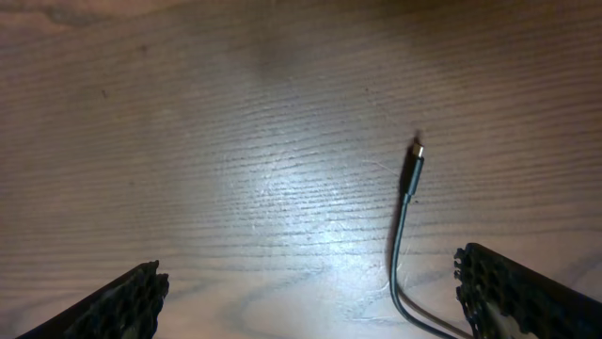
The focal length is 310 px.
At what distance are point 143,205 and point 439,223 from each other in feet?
0.640

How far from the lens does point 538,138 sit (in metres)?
0.167

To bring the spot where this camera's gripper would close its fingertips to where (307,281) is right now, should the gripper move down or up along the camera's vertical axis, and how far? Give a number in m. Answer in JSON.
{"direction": "down", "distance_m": 0.046}

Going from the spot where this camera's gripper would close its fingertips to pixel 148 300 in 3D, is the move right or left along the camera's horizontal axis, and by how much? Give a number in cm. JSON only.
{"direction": "left", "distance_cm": 4.5}

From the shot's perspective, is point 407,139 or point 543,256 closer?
point 407,139

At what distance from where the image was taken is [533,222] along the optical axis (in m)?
0.186

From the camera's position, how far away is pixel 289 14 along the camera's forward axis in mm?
155

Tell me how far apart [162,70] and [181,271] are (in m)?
0.143

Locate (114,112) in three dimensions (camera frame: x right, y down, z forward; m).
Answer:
(-0.111, -0.033, 0.182)

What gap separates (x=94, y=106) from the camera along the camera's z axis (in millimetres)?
182

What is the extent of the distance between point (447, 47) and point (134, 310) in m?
0.173

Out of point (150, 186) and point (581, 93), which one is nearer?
point (581, 93)

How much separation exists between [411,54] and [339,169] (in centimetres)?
7.4

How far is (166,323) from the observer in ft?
0.817

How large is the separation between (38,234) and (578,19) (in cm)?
35.7

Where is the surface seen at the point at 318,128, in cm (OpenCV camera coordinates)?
(1.2, -2.3, 17.6)

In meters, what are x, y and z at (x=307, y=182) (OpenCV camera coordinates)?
(0.006, 0.009, 0.189)

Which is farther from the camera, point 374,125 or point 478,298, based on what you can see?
point 374,125

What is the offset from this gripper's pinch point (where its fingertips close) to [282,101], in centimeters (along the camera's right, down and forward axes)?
(-0.8, -7.2, 7.7)

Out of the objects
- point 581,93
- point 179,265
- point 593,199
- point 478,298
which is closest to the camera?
point 478,298

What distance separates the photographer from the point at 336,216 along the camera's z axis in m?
0.197

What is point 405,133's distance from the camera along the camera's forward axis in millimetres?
173

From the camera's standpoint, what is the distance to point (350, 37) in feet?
0.512

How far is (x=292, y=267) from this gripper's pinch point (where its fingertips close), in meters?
0.126

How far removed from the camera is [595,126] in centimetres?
16.2

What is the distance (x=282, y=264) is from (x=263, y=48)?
14.2cm

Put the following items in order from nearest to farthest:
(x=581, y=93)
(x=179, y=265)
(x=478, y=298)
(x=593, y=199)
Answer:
(x=478, y=298), (x=581, y=93), (x=593, y=199), (x=179, y=265)
